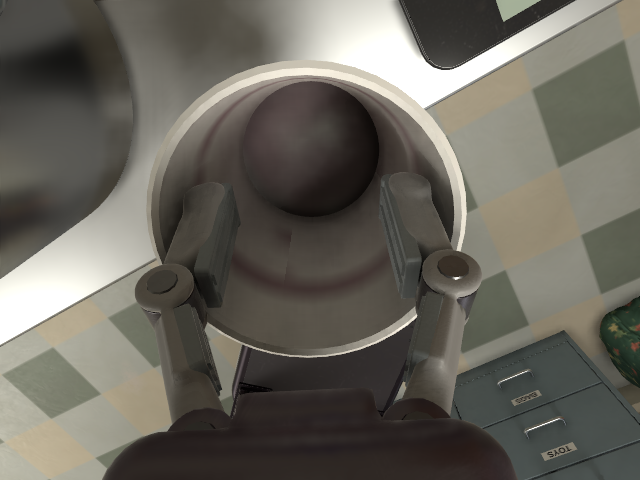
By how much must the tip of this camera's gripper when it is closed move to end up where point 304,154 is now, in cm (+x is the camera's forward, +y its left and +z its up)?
(6.6, 0.4, 3.1)

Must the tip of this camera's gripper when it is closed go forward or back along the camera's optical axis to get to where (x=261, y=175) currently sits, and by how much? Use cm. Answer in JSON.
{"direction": "forward", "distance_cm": 7.0}

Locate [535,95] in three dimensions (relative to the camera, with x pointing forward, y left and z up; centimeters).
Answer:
(115.8, -59.3, 39.7)

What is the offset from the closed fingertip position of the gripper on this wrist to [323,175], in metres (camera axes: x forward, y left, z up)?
(0.070, -0.005, 0.023)

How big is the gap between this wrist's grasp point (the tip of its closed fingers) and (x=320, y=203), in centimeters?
7.6

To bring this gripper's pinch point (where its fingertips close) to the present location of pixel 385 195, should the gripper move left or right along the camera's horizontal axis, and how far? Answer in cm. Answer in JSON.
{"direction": "right", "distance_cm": 2.1}

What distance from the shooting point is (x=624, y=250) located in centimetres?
135.4

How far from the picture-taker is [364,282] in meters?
0.14

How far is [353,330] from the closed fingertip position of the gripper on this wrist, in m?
0.04

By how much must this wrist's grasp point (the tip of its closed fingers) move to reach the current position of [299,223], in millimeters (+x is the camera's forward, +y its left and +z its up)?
(71, 6, 1)

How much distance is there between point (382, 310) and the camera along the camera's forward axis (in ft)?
0.41

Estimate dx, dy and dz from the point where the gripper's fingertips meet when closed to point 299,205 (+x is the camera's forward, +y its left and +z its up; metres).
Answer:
(0.076, 0.006, 0.010)

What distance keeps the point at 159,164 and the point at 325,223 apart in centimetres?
10.1

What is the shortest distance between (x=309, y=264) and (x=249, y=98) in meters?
0.06

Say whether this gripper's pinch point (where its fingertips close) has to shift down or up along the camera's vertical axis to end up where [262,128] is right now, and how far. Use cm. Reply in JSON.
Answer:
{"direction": "up", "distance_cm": 4.1}

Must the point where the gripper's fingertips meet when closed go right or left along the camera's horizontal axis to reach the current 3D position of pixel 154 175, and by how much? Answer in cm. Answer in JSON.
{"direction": "left", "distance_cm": 3.6}

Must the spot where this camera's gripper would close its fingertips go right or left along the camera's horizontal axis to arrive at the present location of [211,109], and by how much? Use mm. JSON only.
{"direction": "left", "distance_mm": 22}

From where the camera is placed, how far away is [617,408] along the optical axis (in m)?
1.17

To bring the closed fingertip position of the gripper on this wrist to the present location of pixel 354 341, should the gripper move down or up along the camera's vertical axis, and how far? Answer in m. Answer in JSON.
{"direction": "down", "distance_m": 0.036}

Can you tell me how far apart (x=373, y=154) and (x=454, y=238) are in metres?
0.09
